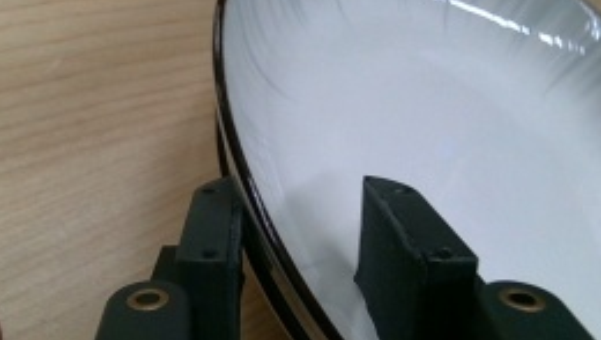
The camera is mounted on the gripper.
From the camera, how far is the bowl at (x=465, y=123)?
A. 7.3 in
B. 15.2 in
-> A
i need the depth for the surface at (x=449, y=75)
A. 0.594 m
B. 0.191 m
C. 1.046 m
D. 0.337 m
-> B
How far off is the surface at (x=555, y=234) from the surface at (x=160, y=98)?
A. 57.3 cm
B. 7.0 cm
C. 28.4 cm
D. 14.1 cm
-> D
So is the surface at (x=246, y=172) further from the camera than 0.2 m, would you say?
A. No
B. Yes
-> A
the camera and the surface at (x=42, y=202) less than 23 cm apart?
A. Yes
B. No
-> A
